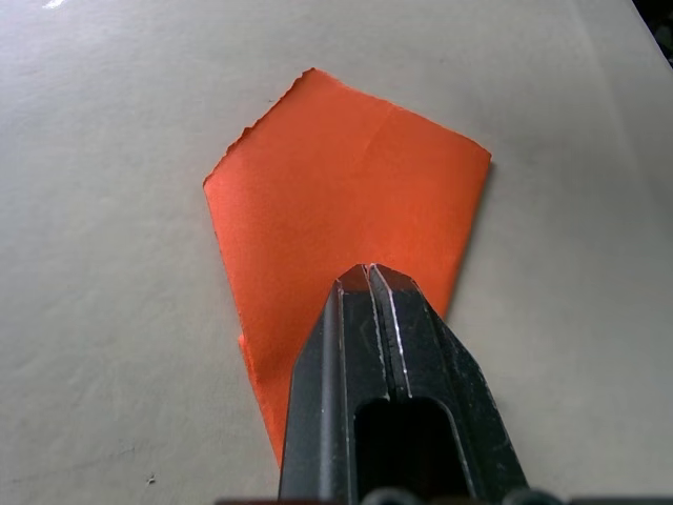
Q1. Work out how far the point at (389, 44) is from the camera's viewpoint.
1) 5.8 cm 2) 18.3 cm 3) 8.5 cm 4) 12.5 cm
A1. 2

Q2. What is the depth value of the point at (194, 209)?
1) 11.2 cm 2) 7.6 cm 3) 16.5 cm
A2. 1

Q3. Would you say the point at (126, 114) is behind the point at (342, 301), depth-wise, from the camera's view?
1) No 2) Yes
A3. 2

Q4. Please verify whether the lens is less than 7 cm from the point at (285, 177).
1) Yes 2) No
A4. 2

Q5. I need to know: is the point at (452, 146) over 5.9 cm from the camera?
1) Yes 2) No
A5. 1

